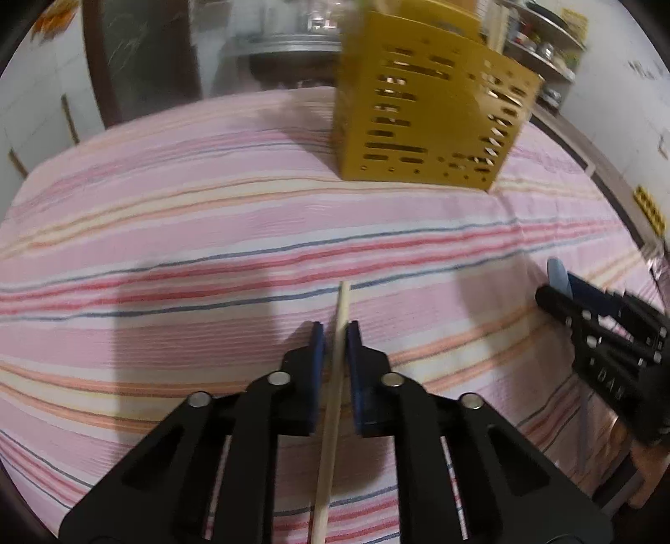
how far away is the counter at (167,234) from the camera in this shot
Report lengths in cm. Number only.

14.2

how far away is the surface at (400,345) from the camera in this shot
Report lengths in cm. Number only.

12.2

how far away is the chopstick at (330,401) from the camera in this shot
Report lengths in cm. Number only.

10.5

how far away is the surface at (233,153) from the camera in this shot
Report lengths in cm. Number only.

19.2

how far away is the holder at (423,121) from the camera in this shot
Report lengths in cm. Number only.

15.4

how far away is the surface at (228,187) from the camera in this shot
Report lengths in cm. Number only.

16.9

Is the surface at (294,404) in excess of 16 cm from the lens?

no

